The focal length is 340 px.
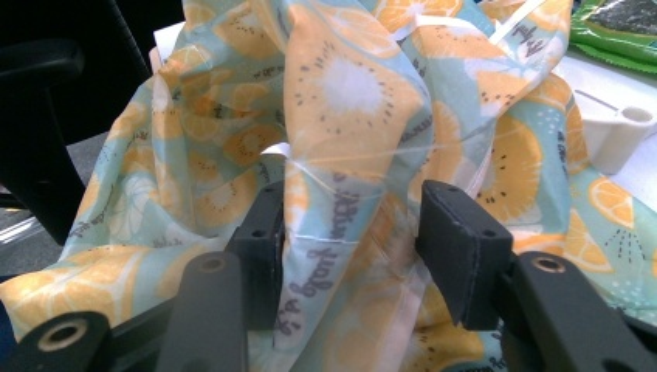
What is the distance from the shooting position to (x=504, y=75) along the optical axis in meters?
0.128

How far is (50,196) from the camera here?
426mm

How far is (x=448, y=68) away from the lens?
0.131m

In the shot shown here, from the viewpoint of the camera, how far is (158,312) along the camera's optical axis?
0.213 ft

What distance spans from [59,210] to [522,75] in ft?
1.761

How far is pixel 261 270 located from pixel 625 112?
0.656ft

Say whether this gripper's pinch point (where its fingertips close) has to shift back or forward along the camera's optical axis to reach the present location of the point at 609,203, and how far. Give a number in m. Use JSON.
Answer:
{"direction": "forward", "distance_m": 0.048}

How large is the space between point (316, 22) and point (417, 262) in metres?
0.070

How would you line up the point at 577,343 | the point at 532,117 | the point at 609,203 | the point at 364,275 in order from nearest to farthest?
the point at 577,343, the point at 364,275, the point at 532,117, the point at 609,203

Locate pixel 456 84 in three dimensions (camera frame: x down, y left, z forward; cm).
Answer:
(-3.9, -4.9, 12.9)

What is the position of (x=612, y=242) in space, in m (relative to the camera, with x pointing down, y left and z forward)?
(0.025, -0.126, 0.148)

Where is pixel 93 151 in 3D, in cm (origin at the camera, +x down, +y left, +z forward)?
(-16.2, 111.2, 158.8)

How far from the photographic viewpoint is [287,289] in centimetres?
7.5

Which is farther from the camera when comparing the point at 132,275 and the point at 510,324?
the point at 132,275

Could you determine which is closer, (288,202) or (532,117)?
(288,202)

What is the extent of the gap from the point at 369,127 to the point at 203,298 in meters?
0.047

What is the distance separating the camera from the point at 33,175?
1.316ft

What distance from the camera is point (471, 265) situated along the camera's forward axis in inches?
2.83

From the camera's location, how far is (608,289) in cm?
13.6

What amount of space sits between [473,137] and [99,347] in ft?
0.403

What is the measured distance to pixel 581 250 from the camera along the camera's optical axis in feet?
0.488

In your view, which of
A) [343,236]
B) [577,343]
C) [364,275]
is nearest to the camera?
[577,343]

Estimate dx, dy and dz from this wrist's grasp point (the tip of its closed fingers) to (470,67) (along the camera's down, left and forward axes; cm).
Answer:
(-5.2, -4.6, 1.7)

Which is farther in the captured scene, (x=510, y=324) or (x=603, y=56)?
(x=603, y=56)

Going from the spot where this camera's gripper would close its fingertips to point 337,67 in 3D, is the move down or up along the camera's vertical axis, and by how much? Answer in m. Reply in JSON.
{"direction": "up", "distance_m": 0.033}

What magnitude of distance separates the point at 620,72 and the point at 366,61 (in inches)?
10.82

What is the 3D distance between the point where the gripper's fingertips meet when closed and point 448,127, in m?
0.049
